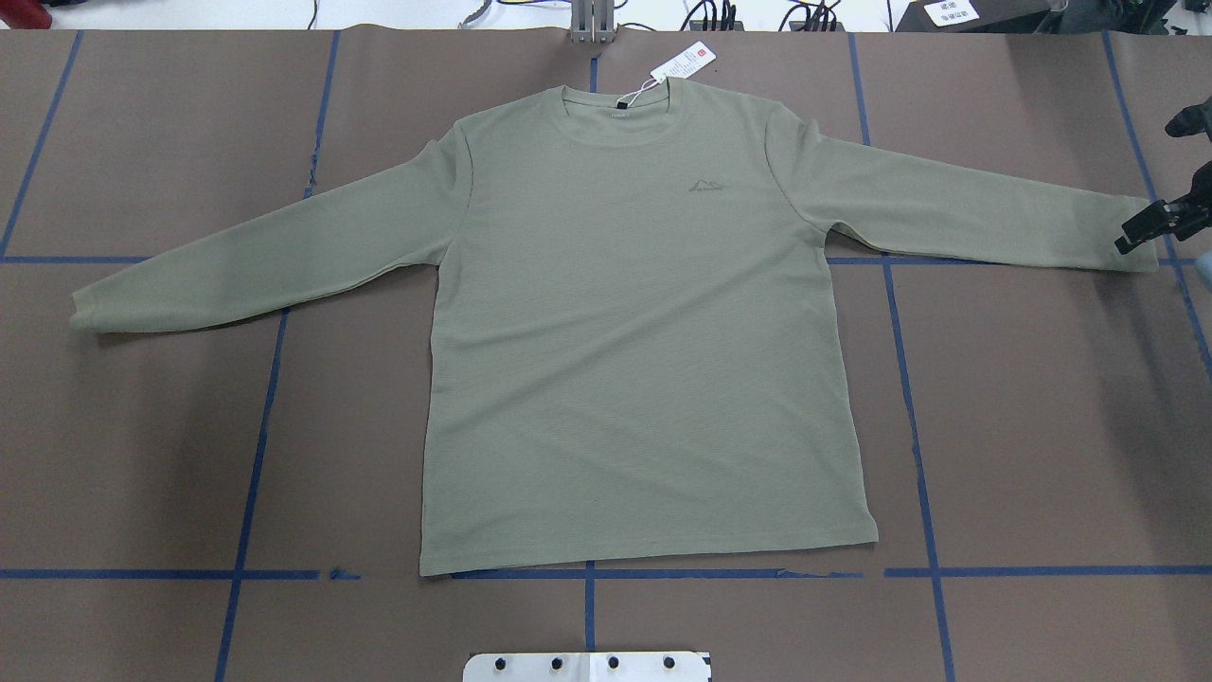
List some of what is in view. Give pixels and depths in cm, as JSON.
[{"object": "white paper hang tag", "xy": [694, 59], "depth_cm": 102.4}, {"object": "red cylindrical bottle", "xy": [16, 13], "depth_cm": 111.9}]
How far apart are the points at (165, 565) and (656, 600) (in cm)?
56.2
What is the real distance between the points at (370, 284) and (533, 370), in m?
0.256
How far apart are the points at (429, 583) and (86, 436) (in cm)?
46.2
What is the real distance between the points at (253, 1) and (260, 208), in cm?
53.0
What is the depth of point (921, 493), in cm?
79.3
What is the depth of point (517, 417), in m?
0.821
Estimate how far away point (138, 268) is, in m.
0.885
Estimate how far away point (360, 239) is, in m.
0.906
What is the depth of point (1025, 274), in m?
0.899
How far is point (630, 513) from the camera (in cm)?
78.2
